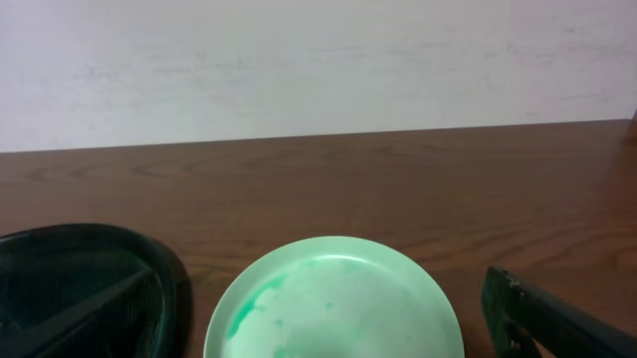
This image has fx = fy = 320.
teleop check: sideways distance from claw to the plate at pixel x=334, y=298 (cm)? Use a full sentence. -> Centering the tool tip on the plate at pixel x=334, y=298 calls for a sideways translation of 1.6 cm right.
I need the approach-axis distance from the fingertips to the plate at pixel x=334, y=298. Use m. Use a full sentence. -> The approach-axis offset between the TCP and the plate at pixel x=334, y=298 is 0.140 m.
